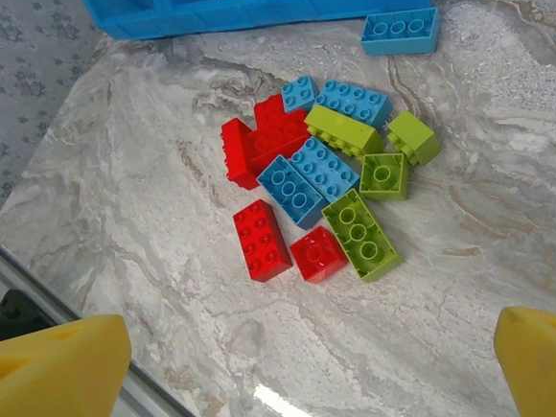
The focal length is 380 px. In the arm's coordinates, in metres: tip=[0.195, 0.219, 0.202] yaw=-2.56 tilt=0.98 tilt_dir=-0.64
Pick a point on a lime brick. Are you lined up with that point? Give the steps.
Lime brick: pixel (367, 246)
Spot straight below the gripper: (440, 351)
Offset right in the picture ~ -0.038 m
Offset up in the picture ~ 0.072 m
Picture right, in the arm's axes = (cos(yaw), sin(yaw)) = (cos(-2.56), sin(-2.56)) = (-0.836, -0.549)
Picture up, in the arm's axes = (-sin(yaw), cos(yaw)) = (0.549, -0.836)
Move = offset right * picture right + offset up * picture up = -0.038 * (-0.836, -0.549) + 0.072 * (0.549, -0.836) = (0.071, -0.039) m
New position = tip + move = (0.195, 0.219) + (0.071, -0.039) = (0.266, 0.180) m
Length of the move = sqrt(0.071**2 + (-0.039)**2) = 0.081 m
Lined up (within 0.02 m)? 0.081 >= 0.02, so no
